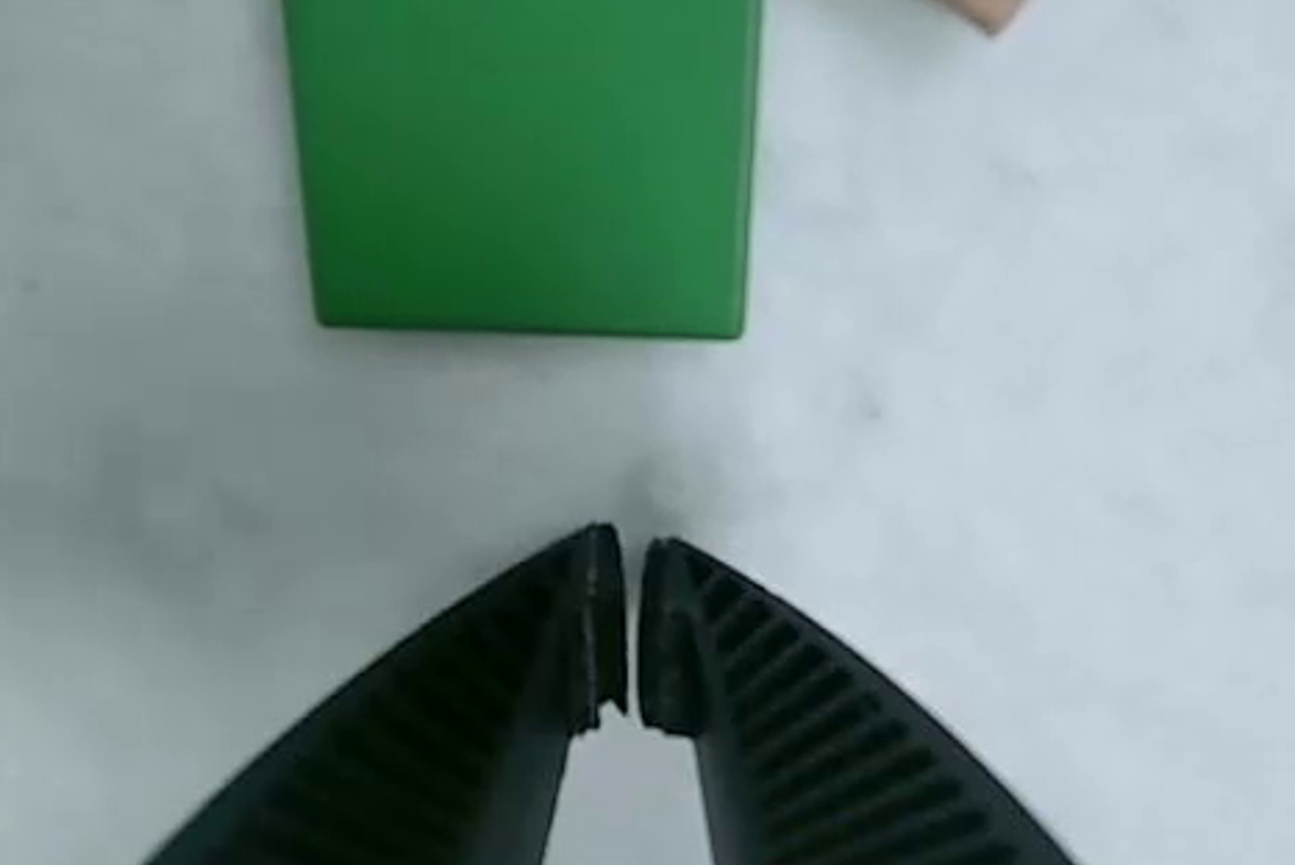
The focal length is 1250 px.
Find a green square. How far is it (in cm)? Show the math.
Position in the image: (523, 40)
Edge pixels: (295, 91), (753, 105)
Span in the image = √((753 − 295)² + (105 − 91)²) = 458 px
Actual span ≈ 3.6 cm
Distance = focal length × actual span ÷ span in the image = 1250 × 3.6 ÷ 458 = 9.8 cm
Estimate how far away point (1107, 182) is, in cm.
10.5
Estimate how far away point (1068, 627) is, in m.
0.120
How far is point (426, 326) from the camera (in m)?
0.105
